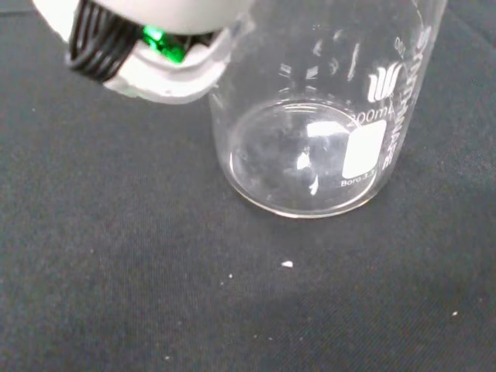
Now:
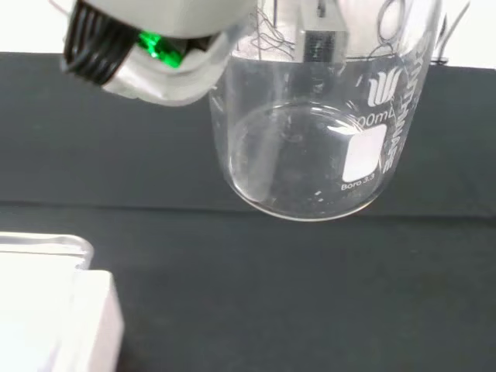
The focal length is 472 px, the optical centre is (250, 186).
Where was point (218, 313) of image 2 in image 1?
[11, 116]
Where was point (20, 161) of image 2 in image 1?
out of view
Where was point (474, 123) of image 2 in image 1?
out of view
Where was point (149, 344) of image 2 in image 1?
out of view
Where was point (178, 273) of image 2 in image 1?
out of view
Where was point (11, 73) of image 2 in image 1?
out of view
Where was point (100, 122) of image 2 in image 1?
out of view
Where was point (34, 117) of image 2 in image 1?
out of view
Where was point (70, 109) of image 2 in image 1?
out of view
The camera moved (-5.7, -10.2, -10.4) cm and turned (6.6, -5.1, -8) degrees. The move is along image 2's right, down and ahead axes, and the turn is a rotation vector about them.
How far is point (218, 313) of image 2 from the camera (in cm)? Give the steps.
Match in image 1: (11, 116)
Lens distortion: small
Without the rotation = (11, 116) rotated by (-6.6, 5.1, 8) degrees = (72, 144)
Disparity in y = 144 - 313 = -169 px
Pixels from centre = 144 - 186 = -42 px
Depth = (focal length × move down - pixels from centre × move ahead) / disparity = (472 × (-10.2) - (-42) × (-10.4)) / (-169) = (-4814.4 - 436.8) / (-169) = -5251.2 / (-169) = 31.1 cm
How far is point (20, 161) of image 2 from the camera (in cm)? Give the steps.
Match in image 1: out of view, so can't triangulate
Depth by eye ≈ 44.2 cm
